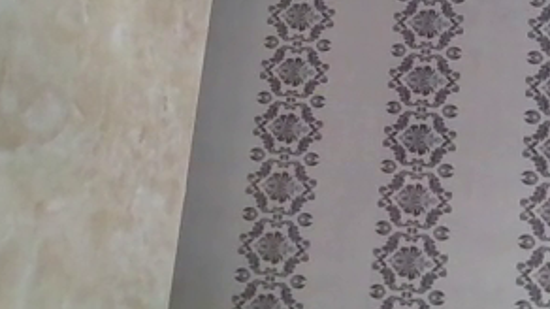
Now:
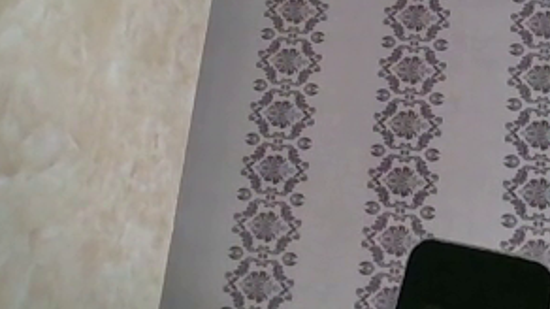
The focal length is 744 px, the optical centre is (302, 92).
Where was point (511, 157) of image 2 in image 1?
[531, 112]
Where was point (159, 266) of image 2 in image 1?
[172, 230]
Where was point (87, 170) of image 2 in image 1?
[93, 138]
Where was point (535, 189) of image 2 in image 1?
out of view
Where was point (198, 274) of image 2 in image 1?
[213, 235]
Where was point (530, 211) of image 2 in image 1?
out of view
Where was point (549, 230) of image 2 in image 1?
out of view
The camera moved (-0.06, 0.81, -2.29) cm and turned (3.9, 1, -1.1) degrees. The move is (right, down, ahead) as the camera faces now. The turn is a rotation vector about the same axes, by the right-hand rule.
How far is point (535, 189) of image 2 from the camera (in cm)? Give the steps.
Match in image 1: out of view, so can't triangulate
Estimated depth: about 72.8 cm
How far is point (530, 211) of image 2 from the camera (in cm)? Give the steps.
Match in image 1: out of view, so can't triangulate
Estimated depth: about 72.2 cm
